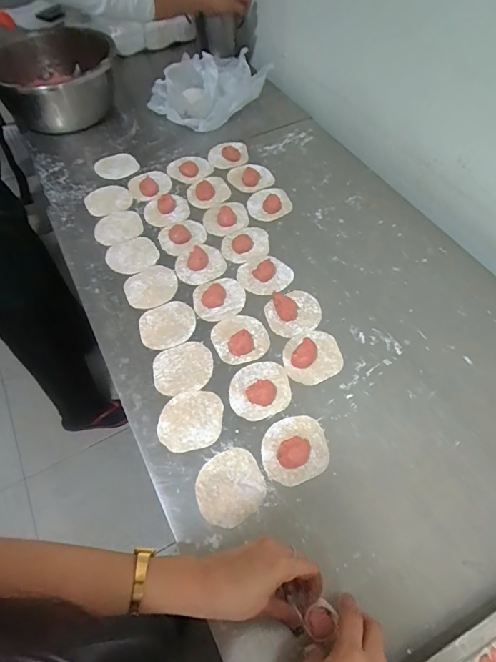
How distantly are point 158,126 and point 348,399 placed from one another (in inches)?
29.40

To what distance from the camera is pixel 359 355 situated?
23.06 inches

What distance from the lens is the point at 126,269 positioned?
0.688 m

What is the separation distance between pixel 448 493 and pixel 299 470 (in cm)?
17.7

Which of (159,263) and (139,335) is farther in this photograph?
(159,263)

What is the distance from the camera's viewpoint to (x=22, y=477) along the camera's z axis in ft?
4.398

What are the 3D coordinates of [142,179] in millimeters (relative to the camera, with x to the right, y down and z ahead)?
(-216, -310, 829)

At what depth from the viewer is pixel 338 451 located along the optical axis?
1.677ft

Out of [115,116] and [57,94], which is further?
[115,116]

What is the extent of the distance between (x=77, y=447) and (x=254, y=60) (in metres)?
1.278

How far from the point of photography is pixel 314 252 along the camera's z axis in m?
0.700

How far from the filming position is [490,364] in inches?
22.53

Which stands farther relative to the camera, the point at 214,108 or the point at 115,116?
the point at 115,116

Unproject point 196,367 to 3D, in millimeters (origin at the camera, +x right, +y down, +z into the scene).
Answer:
(-75, 53, 589)

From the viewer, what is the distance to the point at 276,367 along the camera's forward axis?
0.582 m

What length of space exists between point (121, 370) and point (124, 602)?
309mm

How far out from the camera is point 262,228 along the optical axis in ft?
2.416

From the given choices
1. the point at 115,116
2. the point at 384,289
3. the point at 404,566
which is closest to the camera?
the point at 404,566

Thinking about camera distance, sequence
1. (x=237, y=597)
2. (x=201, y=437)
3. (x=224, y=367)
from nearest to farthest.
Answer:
(x=237, y=597) → (x=201, y=437) → (x=224, y=367)

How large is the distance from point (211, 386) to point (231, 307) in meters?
0.141

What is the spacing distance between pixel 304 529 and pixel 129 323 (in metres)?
0.387

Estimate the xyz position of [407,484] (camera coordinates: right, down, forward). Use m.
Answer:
(0.192, 0.184, 0.486)

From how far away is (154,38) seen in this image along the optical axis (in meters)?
1.088
